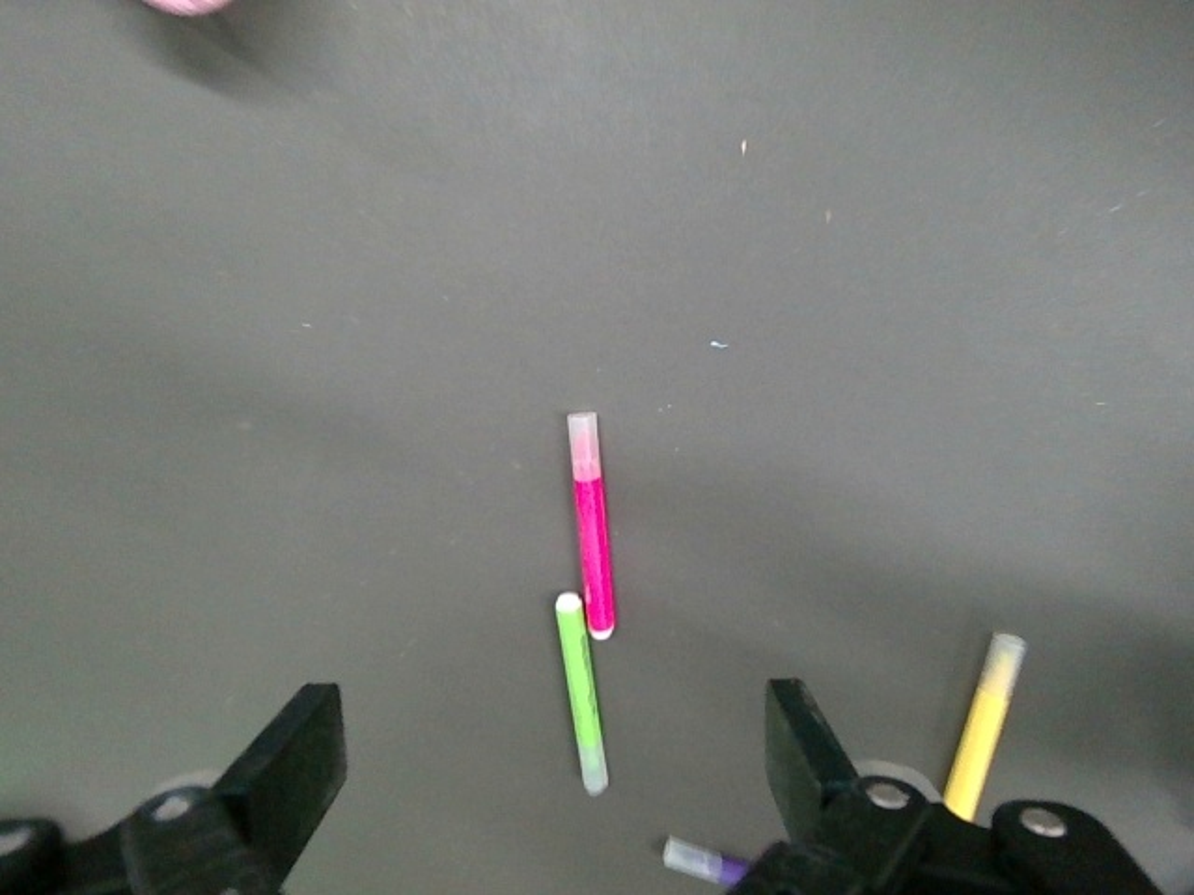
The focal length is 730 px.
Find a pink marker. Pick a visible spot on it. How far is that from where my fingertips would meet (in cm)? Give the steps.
Where the fingertips would meet: at (557, 728), depth: about 16.4 cm
Pink marker: at (583, 424), depth: about 38.7 cm
Forward = object depth - fingertip depth = 38.7 - 16.4 = 22.3 cm
Right of the fingertips: about 0.0 cm
Down from the fingertips: about -7.9 cm
Distance = sqrt(forward^2 + right^2 + down^2) = sqrt(22.3^2 + 0.0^2 + (-7.9)^2) = 23.7 cm
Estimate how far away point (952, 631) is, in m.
0.411
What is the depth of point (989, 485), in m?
0.387
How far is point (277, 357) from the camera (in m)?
0.396
